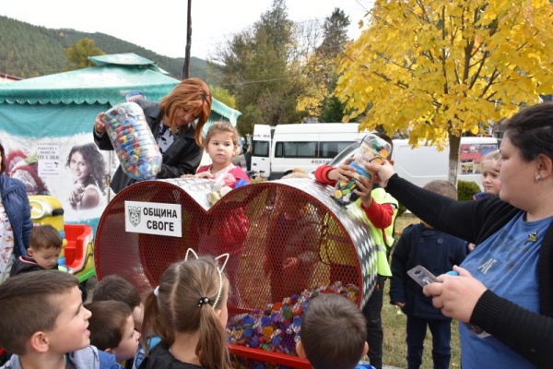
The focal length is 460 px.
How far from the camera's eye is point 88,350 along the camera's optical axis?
1.83 meters

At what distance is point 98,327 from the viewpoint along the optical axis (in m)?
2.14

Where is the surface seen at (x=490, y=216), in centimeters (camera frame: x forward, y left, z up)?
(155, -72, -11)

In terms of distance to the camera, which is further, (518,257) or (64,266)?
(64,266)

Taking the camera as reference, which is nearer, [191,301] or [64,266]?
[191,301]

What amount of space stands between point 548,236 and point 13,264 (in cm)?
333

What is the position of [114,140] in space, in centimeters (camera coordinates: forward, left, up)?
(241, 85, 23)

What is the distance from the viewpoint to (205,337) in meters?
1.59

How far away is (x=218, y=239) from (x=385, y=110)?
393 cm

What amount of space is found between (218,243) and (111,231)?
63 cm

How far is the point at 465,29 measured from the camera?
5.36 metres

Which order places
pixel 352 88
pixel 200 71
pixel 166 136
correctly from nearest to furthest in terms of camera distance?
pixel 166 136 < pixel 352 88 < pixel 200 71

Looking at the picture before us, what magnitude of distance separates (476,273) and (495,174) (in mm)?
1997

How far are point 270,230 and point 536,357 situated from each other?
1.10 meters

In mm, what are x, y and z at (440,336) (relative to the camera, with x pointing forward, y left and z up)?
(3154, -1125, -1043)

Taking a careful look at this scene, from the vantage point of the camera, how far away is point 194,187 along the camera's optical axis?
2.12 m

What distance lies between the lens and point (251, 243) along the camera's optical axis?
79.9 inches

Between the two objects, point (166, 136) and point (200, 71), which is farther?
point (200, 71)

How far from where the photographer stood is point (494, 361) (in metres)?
1.32

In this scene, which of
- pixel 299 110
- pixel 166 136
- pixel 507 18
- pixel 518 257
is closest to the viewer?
pixel 518 257

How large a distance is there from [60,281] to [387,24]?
16.7 ft

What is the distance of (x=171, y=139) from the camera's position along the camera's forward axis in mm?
2811

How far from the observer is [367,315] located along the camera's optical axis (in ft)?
9.42
